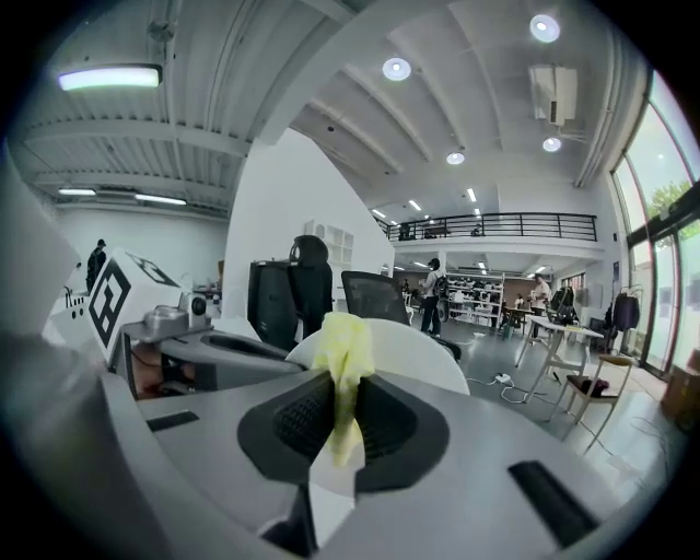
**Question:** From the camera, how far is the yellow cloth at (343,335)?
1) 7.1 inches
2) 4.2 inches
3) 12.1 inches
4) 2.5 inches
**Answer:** 2

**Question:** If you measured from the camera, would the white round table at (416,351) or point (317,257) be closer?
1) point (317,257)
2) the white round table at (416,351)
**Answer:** 2

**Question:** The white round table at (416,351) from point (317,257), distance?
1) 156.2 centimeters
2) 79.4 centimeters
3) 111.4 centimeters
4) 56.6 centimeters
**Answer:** 2

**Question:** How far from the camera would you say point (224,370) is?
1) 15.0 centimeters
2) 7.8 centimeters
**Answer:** 2

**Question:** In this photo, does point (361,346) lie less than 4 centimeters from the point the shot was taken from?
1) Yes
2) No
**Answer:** 2

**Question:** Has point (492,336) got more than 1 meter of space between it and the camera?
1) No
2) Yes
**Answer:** 2

